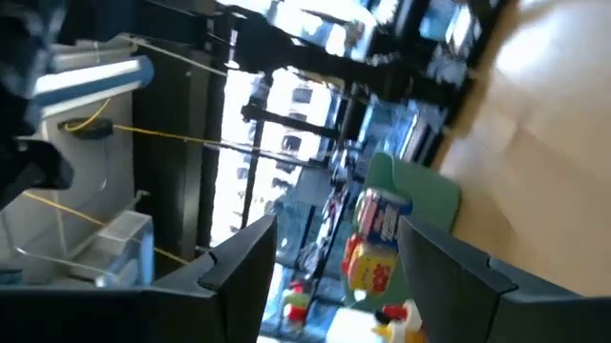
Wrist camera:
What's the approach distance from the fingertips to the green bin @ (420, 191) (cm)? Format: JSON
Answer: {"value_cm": 33.6}
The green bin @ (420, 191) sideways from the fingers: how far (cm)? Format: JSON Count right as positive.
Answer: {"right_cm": 15.9}
